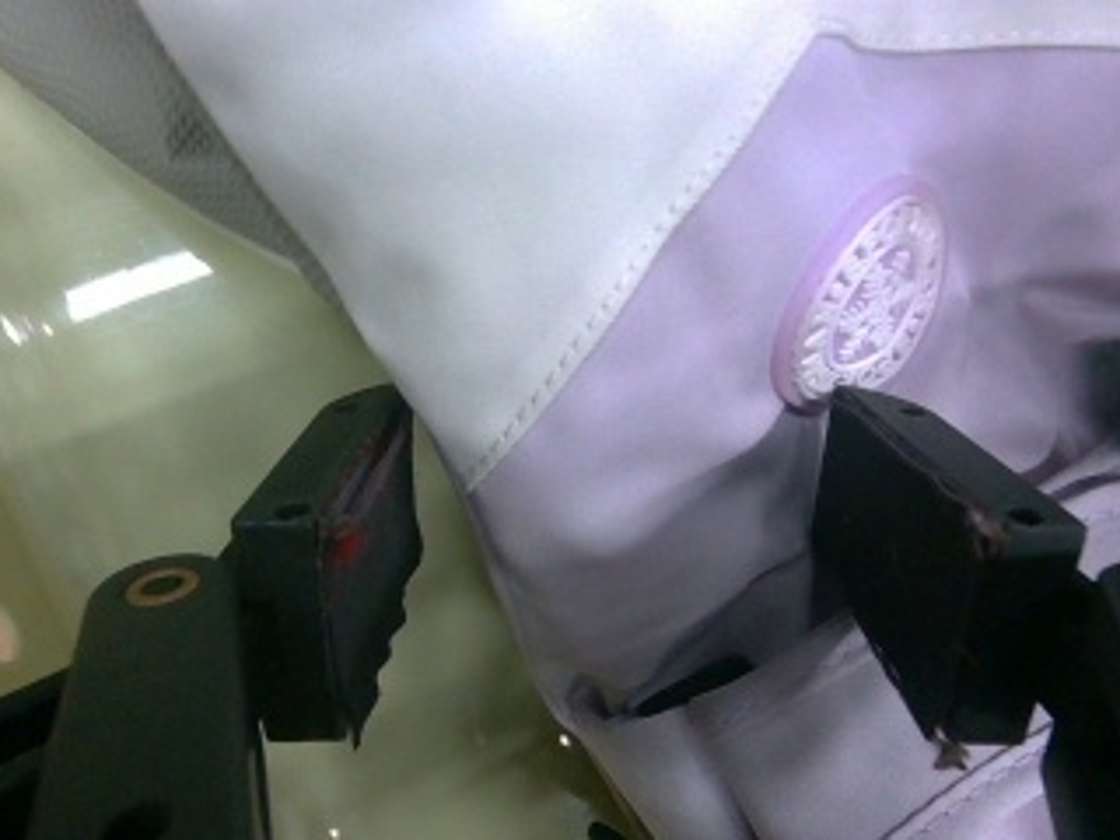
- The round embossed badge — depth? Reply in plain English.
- Somewhere near 8.4 cm.
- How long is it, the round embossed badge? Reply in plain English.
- 2.7 cm end to end.
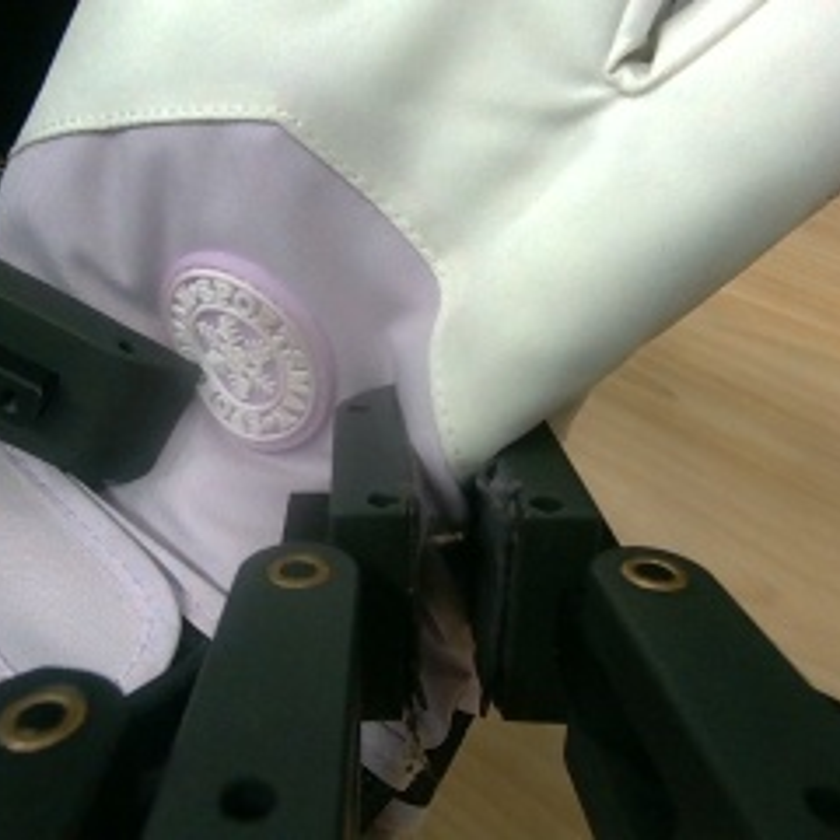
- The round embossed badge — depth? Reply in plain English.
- Somewhere near 10.2 cm.
